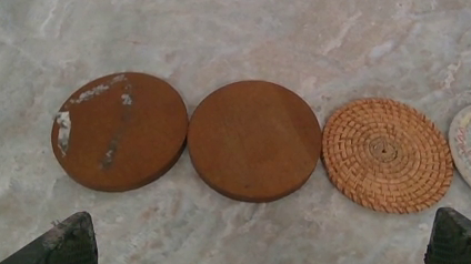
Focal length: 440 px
(1) With the camera looking straight north, which compass direction, west or east, leads from the plain brown disc @ (254,140) toward the scuffed brown disc @ (119,130)? Return JSON.
Solution: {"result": "west"}
(2) If this image were rotated a full 360 degrees, on which side of the plain brown disc @ (254,140) would the woven rattan disc @ (387,154) be, left or right? Return JSON.
Solution: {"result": "right"}
(3) If a laser pointer held at the woven rattan disc @ (387,154) put its dot on the scuffed brown disc @ (119,130), in which direction across the image was it shining, right or left? Return JSON.
Solution: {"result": "left"}
